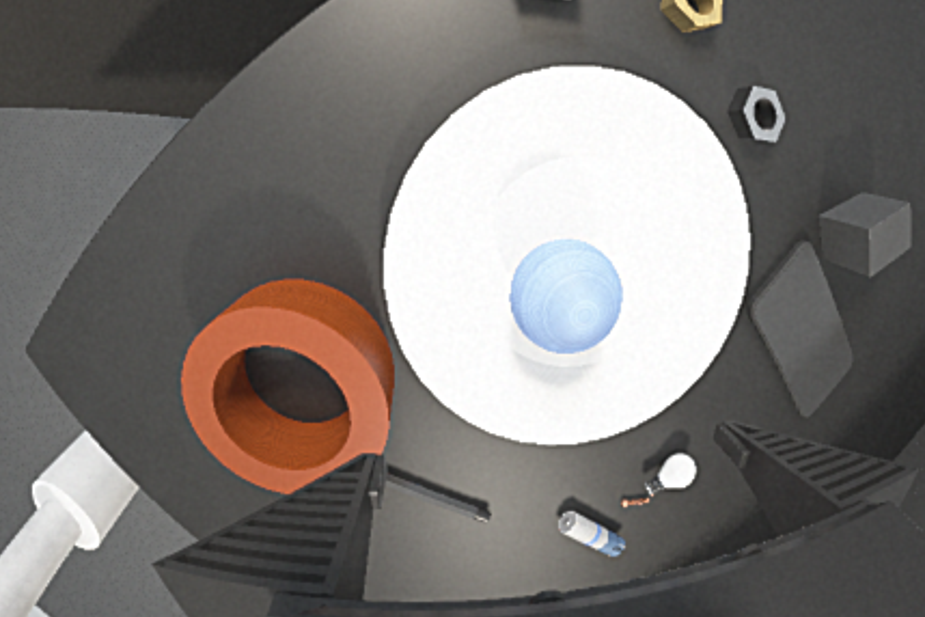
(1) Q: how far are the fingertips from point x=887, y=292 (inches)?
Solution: 15.9 inches
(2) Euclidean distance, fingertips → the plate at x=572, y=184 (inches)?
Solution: 6.2 inches
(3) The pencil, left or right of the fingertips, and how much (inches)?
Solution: 1.4 inches left
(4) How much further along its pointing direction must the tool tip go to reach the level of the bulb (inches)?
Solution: 5.1 inches
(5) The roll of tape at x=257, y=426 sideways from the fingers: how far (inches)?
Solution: 5.6 inches left
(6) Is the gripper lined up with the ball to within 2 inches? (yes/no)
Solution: yes
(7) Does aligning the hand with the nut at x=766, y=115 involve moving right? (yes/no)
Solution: yes
